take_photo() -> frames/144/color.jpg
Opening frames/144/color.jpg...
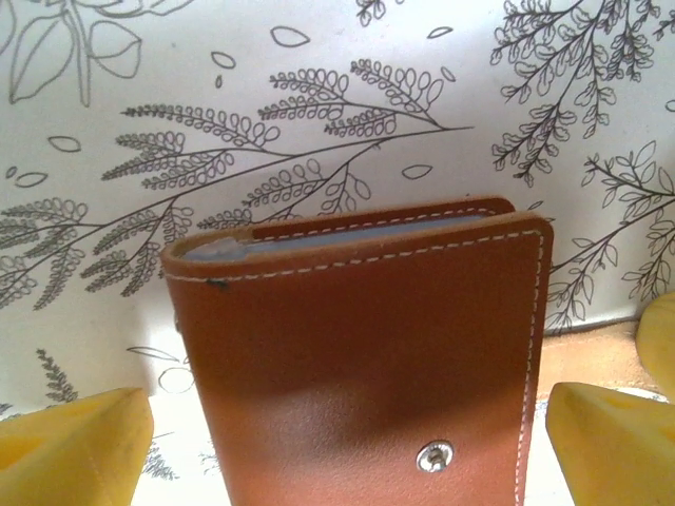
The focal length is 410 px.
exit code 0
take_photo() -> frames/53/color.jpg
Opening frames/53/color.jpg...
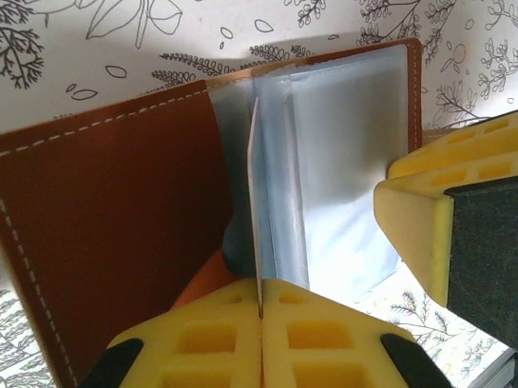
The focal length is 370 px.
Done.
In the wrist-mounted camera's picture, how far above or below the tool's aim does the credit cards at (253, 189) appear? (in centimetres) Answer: Moving 1.4 cm up aligns it.
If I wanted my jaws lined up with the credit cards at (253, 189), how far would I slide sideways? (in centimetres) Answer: For the credit cards at (253, 189): 0.2 cm to the left.
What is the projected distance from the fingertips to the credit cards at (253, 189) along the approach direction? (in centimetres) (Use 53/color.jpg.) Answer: About 2.9 cm, forward only.
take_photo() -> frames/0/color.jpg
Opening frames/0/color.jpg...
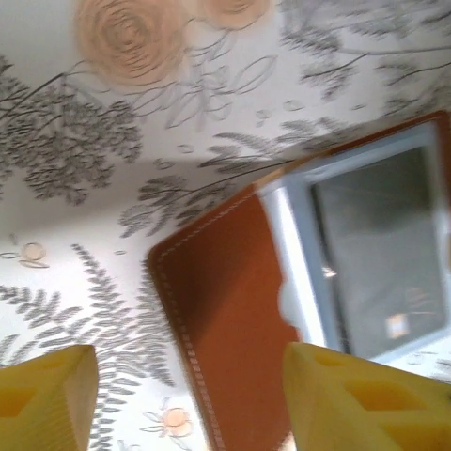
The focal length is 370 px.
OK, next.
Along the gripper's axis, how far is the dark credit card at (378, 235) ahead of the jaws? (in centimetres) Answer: Estimated 6.5 cm.
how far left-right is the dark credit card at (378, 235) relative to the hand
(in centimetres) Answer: I'd say 7.8 cm to the right.
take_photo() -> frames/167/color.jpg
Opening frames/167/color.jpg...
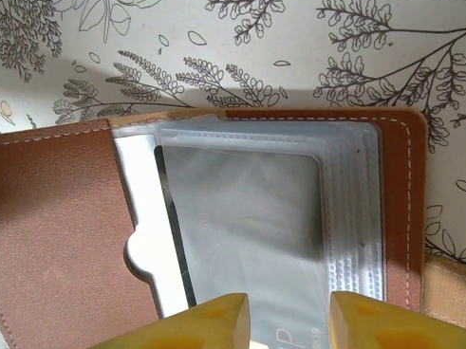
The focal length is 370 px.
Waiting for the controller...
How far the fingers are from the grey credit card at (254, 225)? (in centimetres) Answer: Something like 2.7 cm.
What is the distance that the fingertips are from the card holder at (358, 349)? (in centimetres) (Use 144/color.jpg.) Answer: About 2.2 cm.
